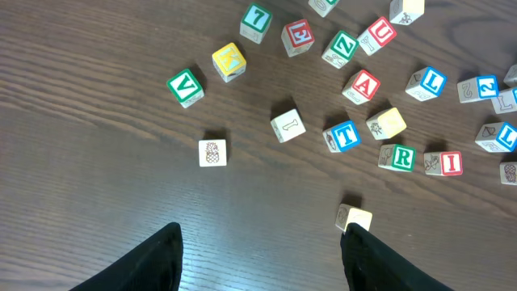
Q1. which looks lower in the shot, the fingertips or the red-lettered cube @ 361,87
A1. the fingertips

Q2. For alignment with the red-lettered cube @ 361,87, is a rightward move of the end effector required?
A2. yes

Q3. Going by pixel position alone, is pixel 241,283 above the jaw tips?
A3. no

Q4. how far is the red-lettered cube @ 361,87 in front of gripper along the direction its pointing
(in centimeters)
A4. 25.2 centimeters

